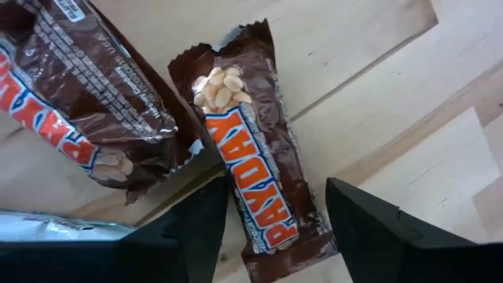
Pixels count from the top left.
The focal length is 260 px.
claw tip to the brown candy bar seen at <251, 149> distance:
29mm
